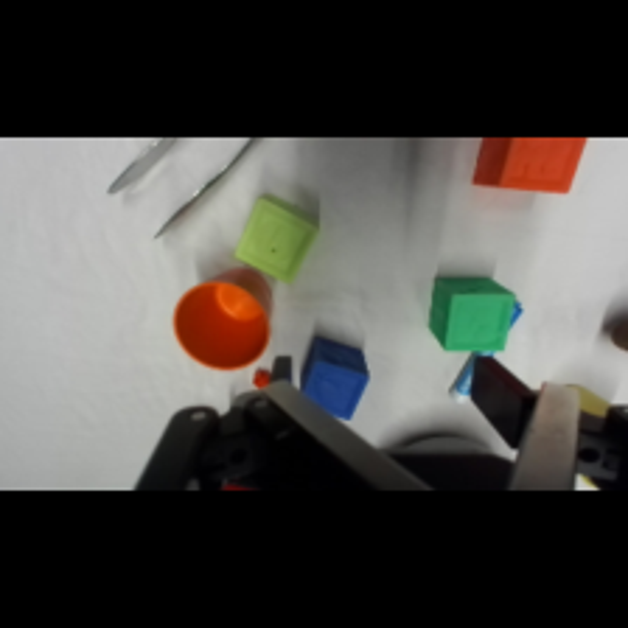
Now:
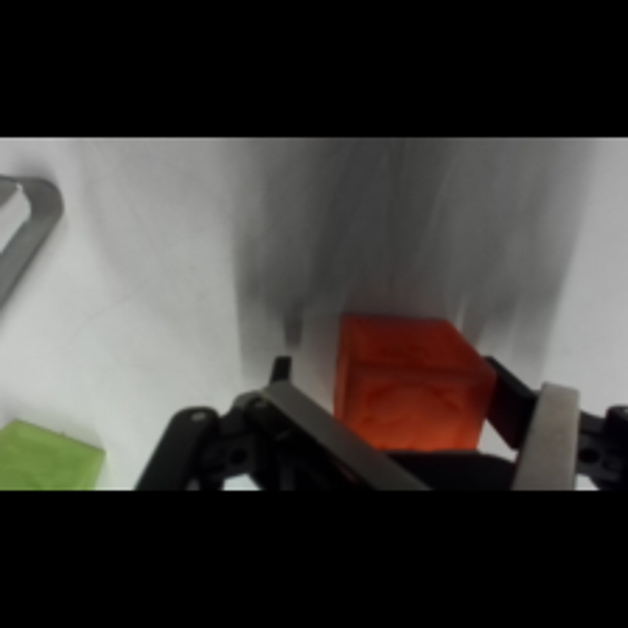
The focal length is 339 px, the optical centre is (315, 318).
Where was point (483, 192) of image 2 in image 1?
out of view
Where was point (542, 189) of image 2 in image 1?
out of view
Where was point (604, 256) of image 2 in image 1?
out of view
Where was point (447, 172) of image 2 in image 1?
out of view
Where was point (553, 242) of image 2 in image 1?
out of view
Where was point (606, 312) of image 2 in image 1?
out of view
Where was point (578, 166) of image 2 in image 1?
out of view
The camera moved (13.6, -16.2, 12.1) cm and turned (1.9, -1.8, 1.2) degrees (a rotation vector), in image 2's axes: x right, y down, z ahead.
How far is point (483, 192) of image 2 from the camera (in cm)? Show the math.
Same point in image 1: out of view, so can't triangulate
Estimated depth ≈ 14.7 cm
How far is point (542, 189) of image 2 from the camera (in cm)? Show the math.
Same point in image 1: out of view, so can't triangulate
Estimated depth ≈ 14.6 cm
